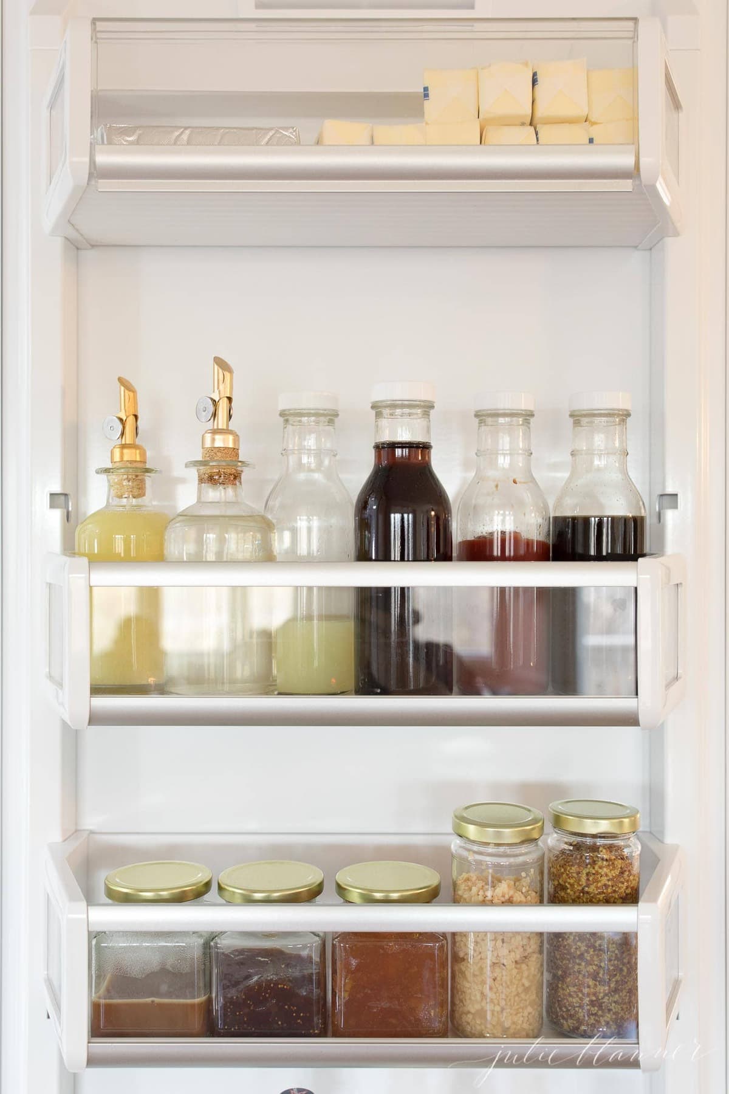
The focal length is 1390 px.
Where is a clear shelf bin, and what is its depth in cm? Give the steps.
Location: (341, 180)
Endpoints: (44, 127), (678, 144)
Apparent size = sqrt((678 - 44)**2 + (144 - 127)**2) = 634 px
Actual size ~ 39.4 cm
Depth = focal length * actual size / apparent size = 1390 * 39.4 / 634 = 86.4 cm
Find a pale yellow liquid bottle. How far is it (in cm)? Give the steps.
Location: (126, 543)
Endpoints: (126, 381), (126, 691)
Apparent size = 691 - 381 = 310 px
Actual size ~ 19.8 cm
Depth = focal length * actual size / apparent size = 1390 * 19.8 / 310 = 88.8 cm
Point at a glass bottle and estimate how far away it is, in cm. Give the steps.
Location: (220, 534)
Endpoints: (217, 357), (220, 691)
Apparent size = sqrt((220 - 217)**2 + (691 - 357)**2) = 334 px
Actual size ~ 20.7 cm
Depth = focal length * actual size / apparent size = 1390 * 20.7 / 334 = 86.1 cm
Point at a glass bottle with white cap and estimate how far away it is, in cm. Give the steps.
Location: (402, 537)
Endpoints: (404, 382), (404, 693)
Apparent size = 693 - 382 = 311 px
Actual size ~ 19.3 cm
Depth = focal length * actual size / apparent size = 1390 * 19.3 / 311 = 86.3 cm
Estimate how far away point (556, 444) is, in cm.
97.9
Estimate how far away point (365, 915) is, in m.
0.840
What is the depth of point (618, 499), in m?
0.891
